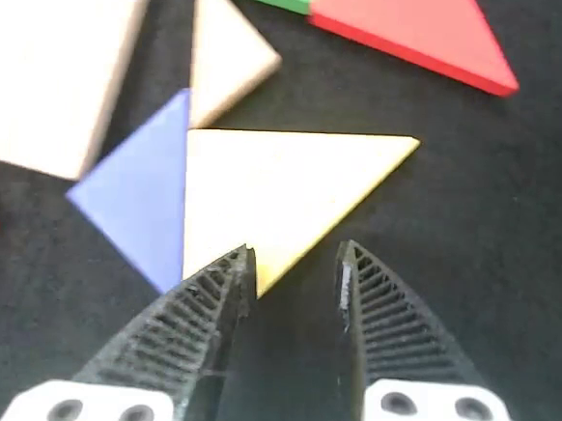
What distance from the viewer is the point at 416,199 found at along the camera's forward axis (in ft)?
0.47

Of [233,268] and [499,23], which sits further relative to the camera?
[499,23]

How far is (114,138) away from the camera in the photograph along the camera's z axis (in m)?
0.14

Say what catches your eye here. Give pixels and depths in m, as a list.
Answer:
- big yellow triangle (269, 188): 0.129 m

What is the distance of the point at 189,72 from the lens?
0.14m

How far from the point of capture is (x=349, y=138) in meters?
0.13

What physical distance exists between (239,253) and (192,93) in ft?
0.16

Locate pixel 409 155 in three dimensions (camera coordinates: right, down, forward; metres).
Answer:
(0.042, -0.018, 0.143)

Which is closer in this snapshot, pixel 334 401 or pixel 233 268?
pixel 233 268

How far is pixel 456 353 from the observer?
0.09 m

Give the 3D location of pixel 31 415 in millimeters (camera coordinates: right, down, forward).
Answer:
(-40, 33, 71)

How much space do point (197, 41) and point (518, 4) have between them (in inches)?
4.33

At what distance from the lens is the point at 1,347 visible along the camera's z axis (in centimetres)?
13.4

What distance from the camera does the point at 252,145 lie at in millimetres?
130

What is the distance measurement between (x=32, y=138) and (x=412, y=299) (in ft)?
0.37

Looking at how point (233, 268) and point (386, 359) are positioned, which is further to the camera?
point (233, 268)

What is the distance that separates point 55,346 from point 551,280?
157 mm

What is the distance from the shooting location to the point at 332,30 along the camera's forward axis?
5.54 inches
